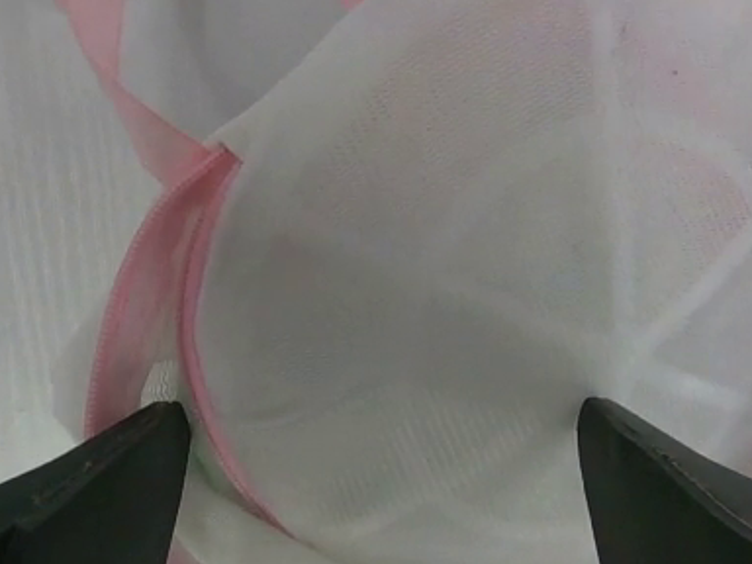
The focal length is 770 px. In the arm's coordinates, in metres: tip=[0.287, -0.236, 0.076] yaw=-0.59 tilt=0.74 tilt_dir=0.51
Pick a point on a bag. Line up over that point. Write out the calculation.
Bag: at (521, 243)
Going straight down, the gripper lands at: (379, 420)
Error right in the picture ≈ 0.028 m
Error up in the picture ≈ 0.034 m
Picture right, in the arm's axes = (cos(yaw), sin(yaw)) = (cos(-0.59), sin(-0.59)) = (0.831, -0.556)
Picture up, in the arm's axes = (-sin(yaw), cos(yaw)) = (0.556, 0.831)
Move = error right × picture right + error up × picture up = 0.028 × (0.831, -0.556) + 0.034 × (0.556, 0.831) = (0.042, 0.013) m
New position = tip + move = (0.287, -0.236) + (0.042, 0.013) = (0.329, -0.223) m
Distance to move = √(0.042² + 0.013²) = 0.044 m
Lined up to begin with (within 0.02 m)? 0.044 ≥ 0.02, so no
